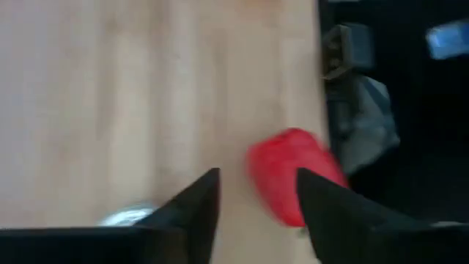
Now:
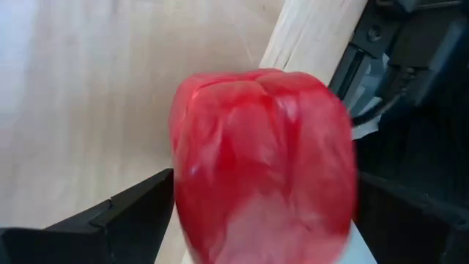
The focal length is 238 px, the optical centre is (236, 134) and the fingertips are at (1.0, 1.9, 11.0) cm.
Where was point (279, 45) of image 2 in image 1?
[293, 118]
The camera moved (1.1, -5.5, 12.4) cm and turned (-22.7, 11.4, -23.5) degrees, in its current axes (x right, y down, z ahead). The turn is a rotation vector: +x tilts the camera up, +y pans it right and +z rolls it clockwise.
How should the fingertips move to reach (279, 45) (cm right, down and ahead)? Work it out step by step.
Match in image 1: (293, 118)
Lens distortion: small
With the camera's turn undone = (293, 118) rotated by (22.7, -11.4, 23.5) degrees = (270, 37)
Disparity in x = 270 − 279 = -9 px, too small to triangulate
Estimated depth ≈ 14.8 cm
Right of the camera = (x − centre x) × depth / focal length = (279 − 236) × 14.8 / 238 = 2.7 cm
Down from the camera = (y − centre y) × depth / focal length = (45 − 134) × 14.8 / 238 = -5.5 cm
From the fingertips = (right, down, depth) − fingertips = (2.7, -5.5, 14.8) − (1.0, 1.9, 11.0) = (1.7, -7.4, 3.8) cm
Between the fingers? no
